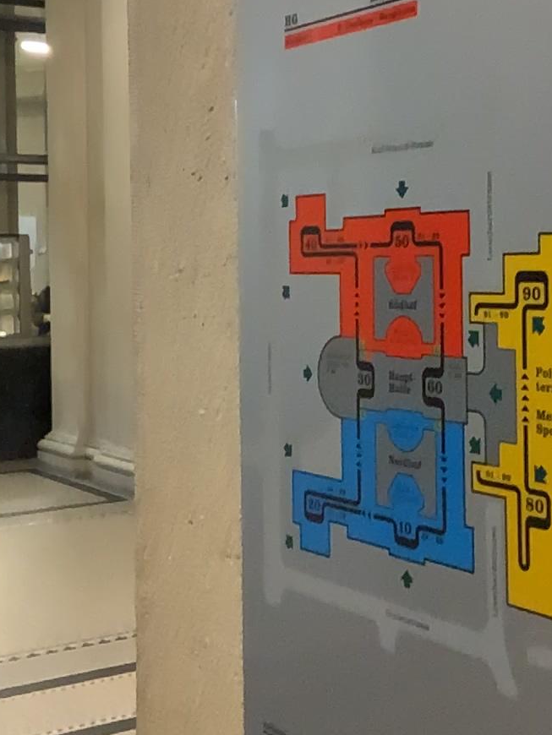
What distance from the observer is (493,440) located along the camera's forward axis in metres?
0.77

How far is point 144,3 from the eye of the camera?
44.3 inches

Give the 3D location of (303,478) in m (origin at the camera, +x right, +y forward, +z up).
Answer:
(0.02, 0.94, -0.08)

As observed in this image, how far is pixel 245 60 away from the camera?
38.3 inches

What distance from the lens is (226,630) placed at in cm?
107

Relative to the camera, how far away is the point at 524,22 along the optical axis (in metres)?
0.72

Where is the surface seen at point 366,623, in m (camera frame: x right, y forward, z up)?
(0.06, 0.88, -0.16)

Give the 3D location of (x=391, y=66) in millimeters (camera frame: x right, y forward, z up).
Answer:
(72, 828, 187)

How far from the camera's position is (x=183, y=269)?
1.10 meters

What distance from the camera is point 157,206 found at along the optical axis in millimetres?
1129

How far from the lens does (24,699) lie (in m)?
5.00

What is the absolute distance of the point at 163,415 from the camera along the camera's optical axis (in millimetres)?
1137
